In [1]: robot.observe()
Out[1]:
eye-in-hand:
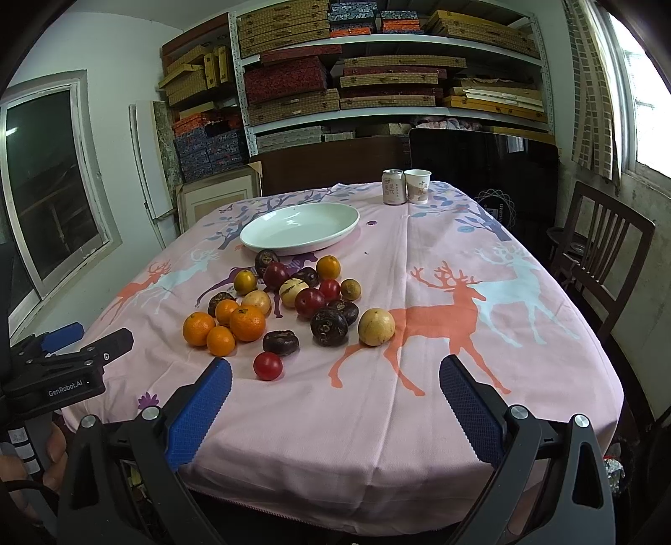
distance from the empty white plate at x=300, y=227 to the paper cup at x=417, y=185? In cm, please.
32.1 centimeters
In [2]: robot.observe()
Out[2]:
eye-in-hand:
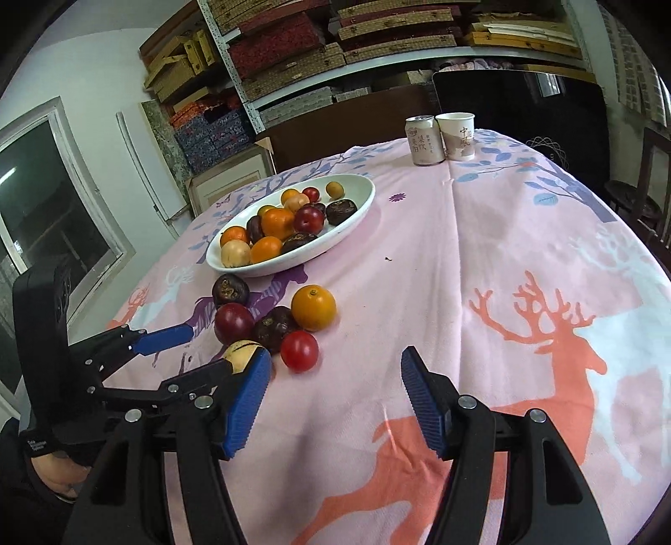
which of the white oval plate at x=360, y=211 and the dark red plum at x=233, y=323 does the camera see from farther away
the white oval plate
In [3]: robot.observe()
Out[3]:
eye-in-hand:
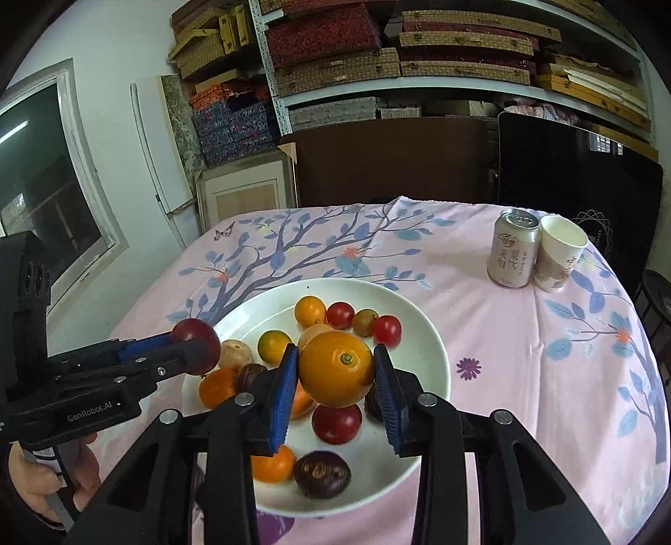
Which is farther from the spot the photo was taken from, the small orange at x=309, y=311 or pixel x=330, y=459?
the small orange at x=309, y=311
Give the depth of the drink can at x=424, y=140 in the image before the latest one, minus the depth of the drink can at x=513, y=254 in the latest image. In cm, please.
12.9 centimeters
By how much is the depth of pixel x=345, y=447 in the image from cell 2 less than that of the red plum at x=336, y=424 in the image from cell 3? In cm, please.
3.7 centimeters
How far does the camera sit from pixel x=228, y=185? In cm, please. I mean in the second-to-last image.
131.5 centimeters
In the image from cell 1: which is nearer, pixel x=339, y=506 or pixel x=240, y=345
pixel x=339, y=506
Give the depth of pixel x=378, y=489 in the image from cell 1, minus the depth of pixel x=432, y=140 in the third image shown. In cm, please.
-70.5 centimeters
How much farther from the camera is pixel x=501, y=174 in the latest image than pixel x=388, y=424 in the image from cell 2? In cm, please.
62.6 centimeters
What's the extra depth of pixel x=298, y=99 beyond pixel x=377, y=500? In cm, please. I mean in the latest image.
76.9 centimeters
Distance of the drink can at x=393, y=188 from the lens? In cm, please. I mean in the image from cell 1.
63.7 centimeters
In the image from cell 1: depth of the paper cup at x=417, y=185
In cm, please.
61.3 centimeters
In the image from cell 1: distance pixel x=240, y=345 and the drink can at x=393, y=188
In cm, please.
54.4 centimeters
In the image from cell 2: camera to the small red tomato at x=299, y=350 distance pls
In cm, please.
17.6 centimeters
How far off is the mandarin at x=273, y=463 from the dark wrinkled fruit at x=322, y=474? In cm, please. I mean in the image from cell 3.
3.7 centimeters
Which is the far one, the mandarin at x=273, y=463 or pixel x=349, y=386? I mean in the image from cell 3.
the mandarin at x=273, y=463
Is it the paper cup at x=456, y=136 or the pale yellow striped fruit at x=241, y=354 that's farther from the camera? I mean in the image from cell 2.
the paper cup
